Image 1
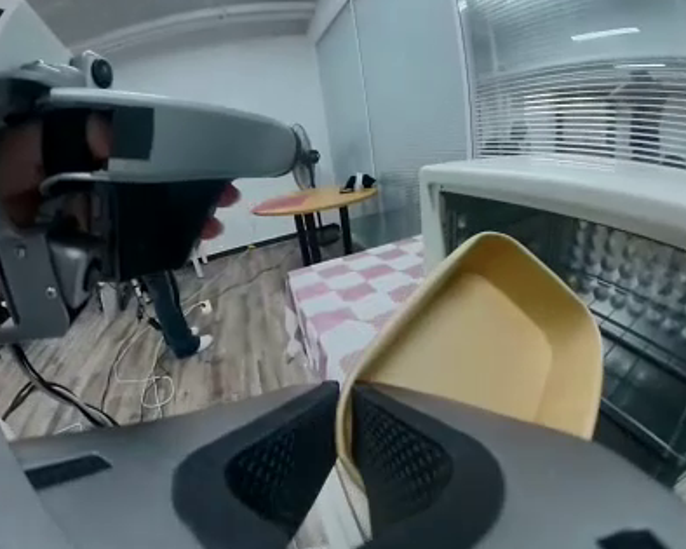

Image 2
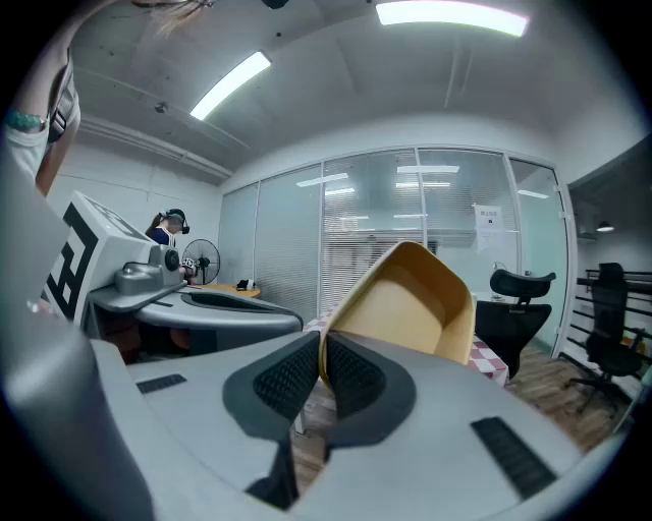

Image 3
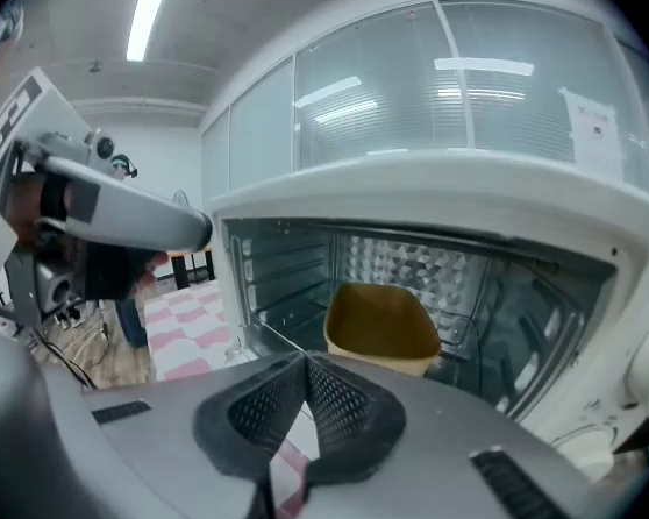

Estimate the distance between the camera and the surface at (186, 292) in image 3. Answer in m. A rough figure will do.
~0.5 meters.

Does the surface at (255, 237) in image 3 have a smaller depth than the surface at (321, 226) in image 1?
Yep.

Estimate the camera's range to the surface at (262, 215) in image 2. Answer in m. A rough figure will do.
~2.1 meters.

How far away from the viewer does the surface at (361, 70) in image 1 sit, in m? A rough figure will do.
~1.8 meters.

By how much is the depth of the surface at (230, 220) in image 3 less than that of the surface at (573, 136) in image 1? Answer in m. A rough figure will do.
0.5 meters.

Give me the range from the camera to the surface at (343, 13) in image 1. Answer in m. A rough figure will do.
~1.7 meters.

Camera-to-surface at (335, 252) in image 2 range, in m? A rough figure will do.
~1.7 meters.

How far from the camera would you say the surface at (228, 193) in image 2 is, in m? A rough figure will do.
~2.5 meters.

